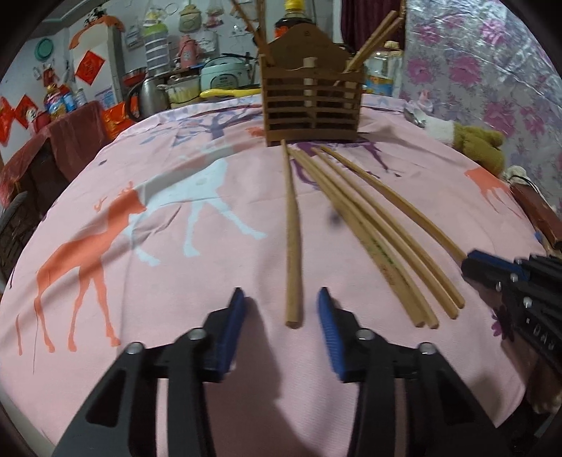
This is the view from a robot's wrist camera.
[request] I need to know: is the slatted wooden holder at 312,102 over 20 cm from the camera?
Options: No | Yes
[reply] Yes
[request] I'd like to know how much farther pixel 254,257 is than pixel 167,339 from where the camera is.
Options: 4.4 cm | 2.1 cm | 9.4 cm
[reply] 4.4 cm
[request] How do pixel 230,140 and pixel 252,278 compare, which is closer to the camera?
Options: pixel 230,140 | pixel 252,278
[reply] pixel 252,278
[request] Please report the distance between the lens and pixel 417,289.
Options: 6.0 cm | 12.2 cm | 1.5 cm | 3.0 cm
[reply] 12.2 cm
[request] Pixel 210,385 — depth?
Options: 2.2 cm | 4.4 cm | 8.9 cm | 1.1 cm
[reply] 8.9 cm
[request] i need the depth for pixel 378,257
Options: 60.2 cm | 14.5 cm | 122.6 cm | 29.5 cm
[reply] 14.5 cm
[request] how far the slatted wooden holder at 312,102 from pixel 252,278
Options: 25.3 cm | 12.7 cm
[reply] 25.3 cm
